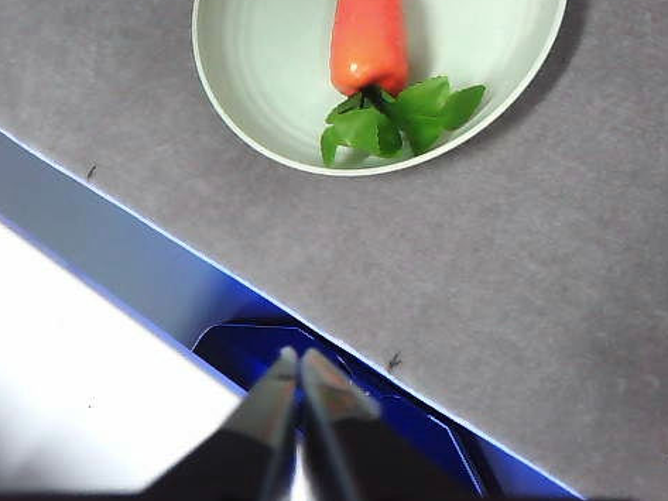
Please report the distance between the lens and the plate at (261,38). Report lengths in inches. 14.5in
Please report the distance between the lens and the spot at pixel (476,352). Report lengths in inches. 12.3in
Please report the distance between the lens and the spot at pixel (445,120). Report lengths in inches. 12.5in
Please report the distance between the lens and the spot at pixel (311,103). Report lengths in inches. 14.0in
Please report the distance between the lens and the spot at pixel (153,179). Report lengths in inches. 14.7in
